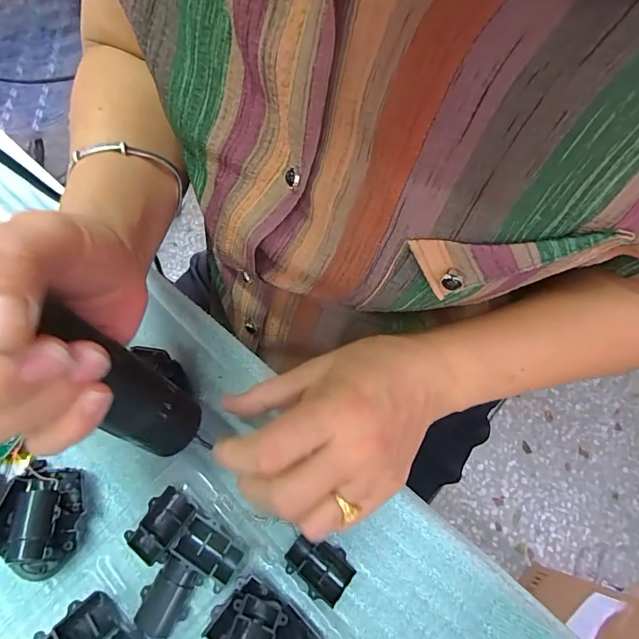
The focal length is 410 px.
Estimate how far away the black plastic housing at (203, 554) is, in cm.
24.1
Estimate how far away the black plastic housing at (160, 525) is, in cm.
24.7
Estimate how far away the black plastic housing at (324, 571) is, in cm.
24.0
